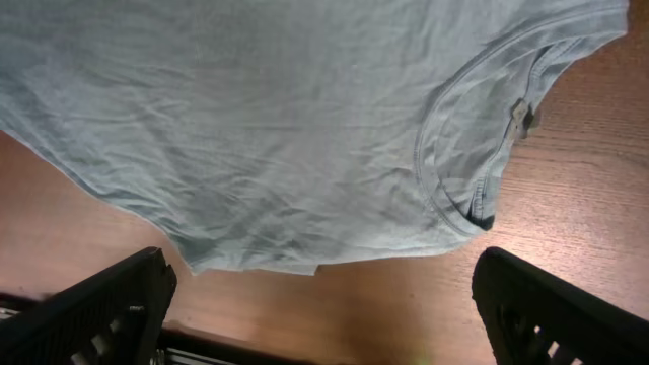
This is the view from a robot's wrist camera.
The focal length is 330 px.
the T-shirt located at (296, 127) left/right from fingers: left: 2.5 centimeters
axial distance tip to the T-shirt located at (296, 127): 22.7 centimeters
